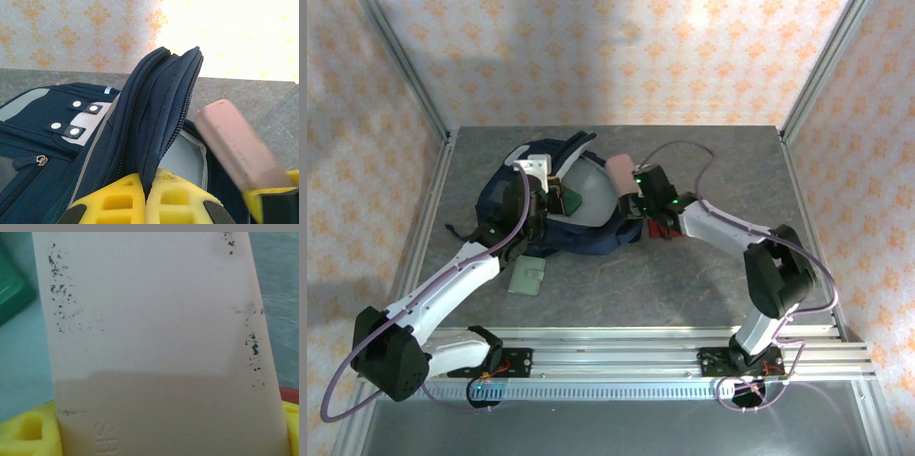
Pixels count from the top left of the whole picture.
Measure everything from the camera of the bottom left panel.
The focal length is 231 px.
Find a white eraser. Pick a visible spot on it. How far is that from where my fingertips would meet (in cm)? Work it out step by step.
Where the fingertips would meet: pixel (183, 409), depth ≈ 9.3 cm
White eraser: pixel (156, 301), depth ≈ 6.6 cm
Forward = object depth − fingertip depth = 6.6 − 9.3 = -2.7 cm
Right of the fingertips ≈ -0.8 cm
Down from the fingertips ≈ -4.1 cm
Distance = √(forward² + right² + down²) = √((-2.7)² + (-0.8)² + (-4.1)²) = 5.0 cm
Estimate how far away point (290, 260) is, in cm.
21.7
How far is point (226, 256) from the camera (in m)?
0.068
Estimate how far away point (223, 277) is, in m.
0.067
